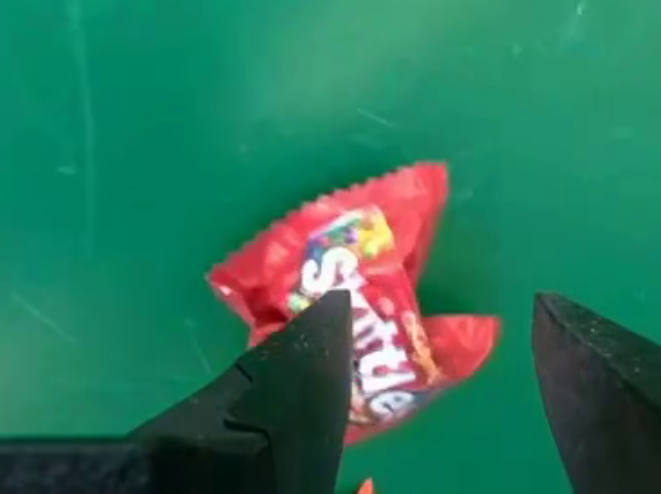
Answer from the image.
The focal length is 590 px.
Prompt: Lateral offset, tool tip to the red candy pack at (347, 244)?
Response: left: 0.020 m

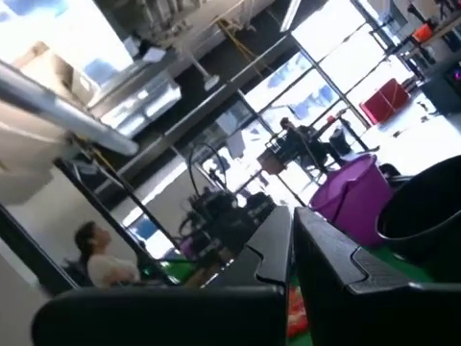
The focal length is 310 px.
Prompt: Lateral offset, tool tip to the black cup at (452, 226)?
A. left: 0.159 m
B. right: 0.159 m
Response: B. right: 0.159 m

